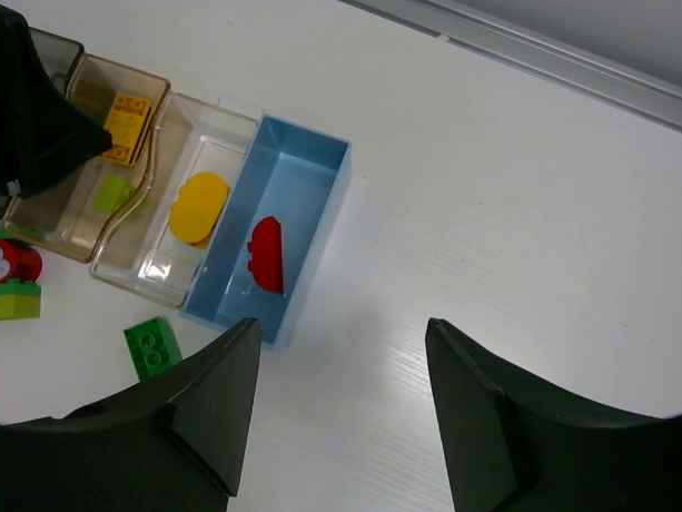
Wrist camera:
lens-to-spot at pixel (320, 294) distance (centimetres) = 38.9
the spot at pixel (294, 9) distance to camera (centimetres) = 44.0
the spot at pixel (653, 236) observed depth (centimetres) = 38.9
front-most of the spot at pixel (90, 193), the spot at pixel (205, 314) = spot at pixel (205, 314)
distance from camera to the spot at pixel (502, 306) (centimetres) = 38.2
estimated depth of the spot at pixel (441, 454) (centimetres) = 36.2
